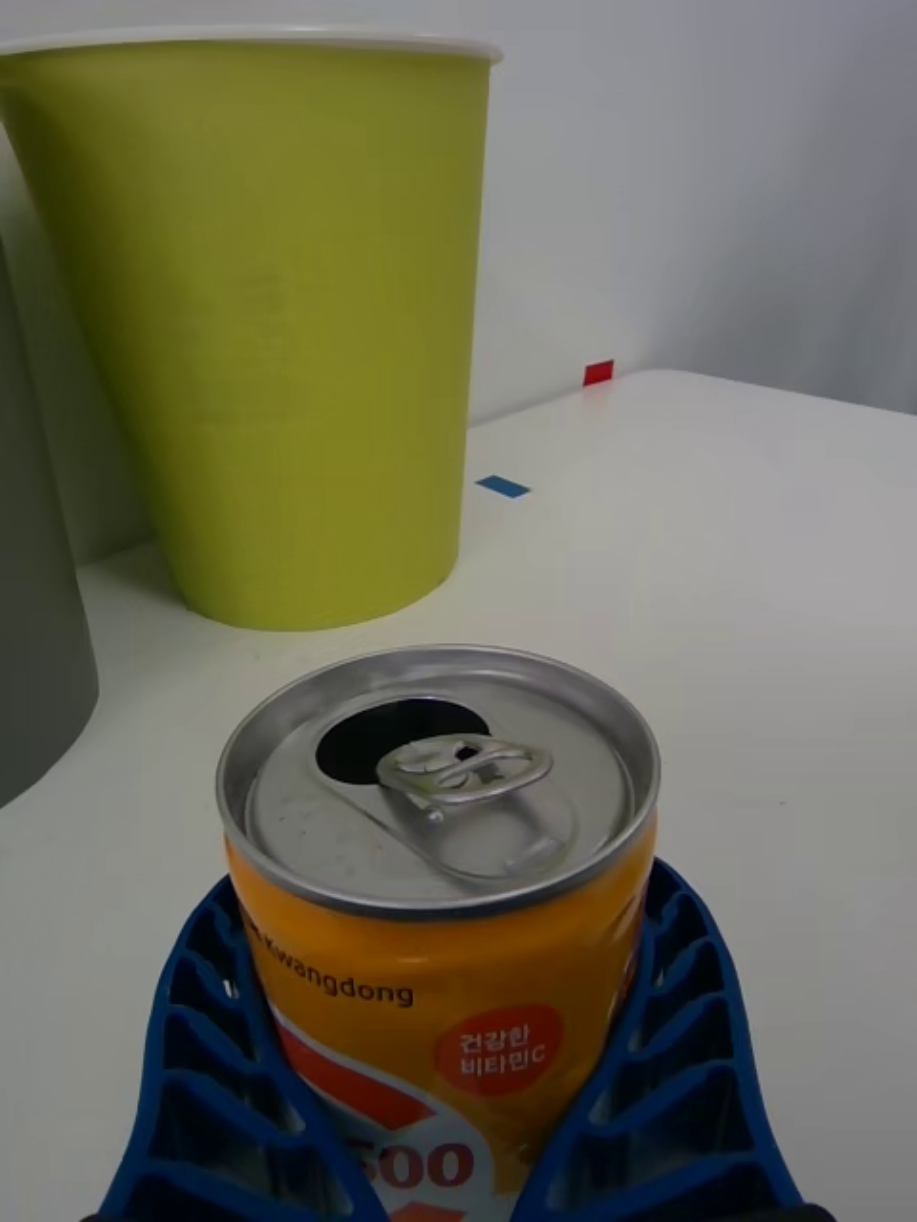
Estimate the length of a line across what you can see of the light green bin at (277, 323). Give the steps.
True size ≈ 23.6 cm
Opposite edges: (229, 624), (249, 38)
Size in pixels = √((249 - 229)² + (624 - 38)²) = 586 px
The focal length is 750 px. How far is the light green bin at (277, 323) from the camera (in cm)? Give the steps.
Depth = focal length × true size / size in pixels = 750 × 23.6 / 586 = 30.2 cm
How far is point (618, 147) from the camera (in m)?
0.585
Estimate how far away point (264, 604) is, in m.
0.358
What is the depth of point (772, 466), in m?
0.520
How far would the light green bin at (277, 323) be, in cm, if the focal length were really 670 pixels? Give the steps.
Depth = focal length × true size / size in pixels = 670 × 23.6 / 586 = 27.0 cm
